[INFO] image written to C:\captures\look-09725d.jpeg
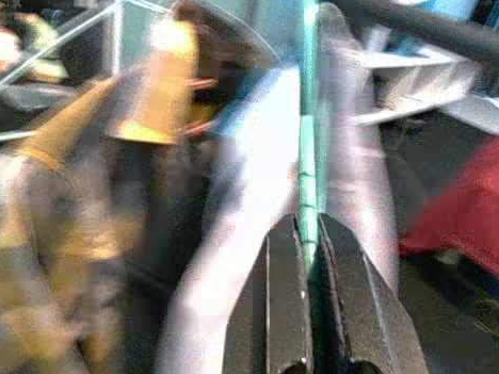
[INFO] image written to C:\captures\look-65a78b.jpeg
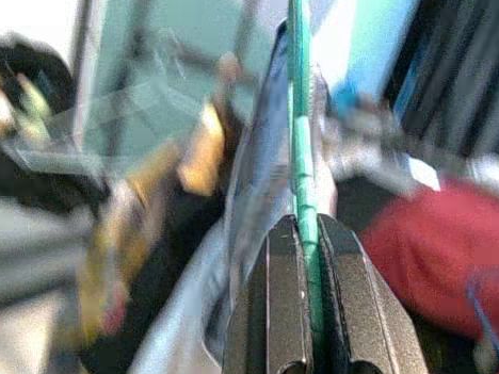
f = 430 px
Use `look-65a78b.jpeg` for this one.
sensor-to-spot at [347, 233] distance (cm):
9
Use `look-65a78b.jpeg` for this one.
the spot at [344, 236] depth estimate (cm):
9
